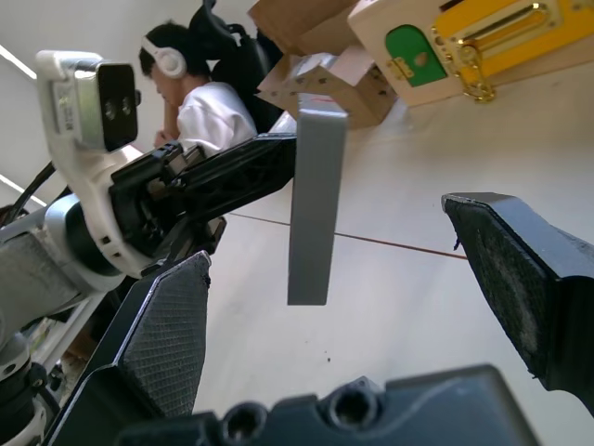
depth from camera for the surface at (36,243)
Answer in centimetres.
Its depth is about 19.1 cm.
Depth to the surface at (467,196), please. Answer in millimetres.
It's roughly 93 mm from the lens.
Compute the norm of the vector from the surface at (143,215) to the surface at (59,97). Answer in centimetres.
Straight line: 6.3 cm.
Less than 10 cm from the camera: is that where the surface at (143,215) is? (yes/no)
no
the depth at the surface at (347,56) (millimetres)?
472 mm.
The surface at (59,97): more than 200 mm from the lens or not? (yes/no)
no
